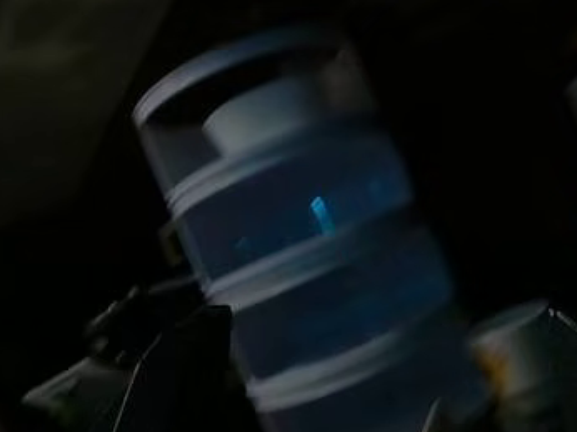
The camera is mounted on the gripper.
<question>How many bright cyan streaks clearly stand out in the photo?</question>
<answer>One</answer>
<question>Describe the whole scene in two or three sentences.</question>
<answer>The scene is very dark and blurred, with a tall bluish, banded cylindrical container leaning in the middle. Dark, indistinct shapes sit at the lower left, and a pale object with an orange-yellow patch is at the lower right. The background is almost black.</answer>
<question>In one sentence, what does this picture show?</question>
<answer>A blurry, tilted bluish cylindrical container with pale bands and a handle-like loop at the top, seen in very dim light.</answer>
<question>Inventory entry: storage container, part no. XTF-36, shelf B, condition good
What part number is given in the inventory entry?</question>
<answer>XTF-36</answer>
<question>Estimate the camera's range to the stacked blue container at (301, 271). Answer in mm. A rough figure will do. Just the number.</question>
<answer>594</answer>
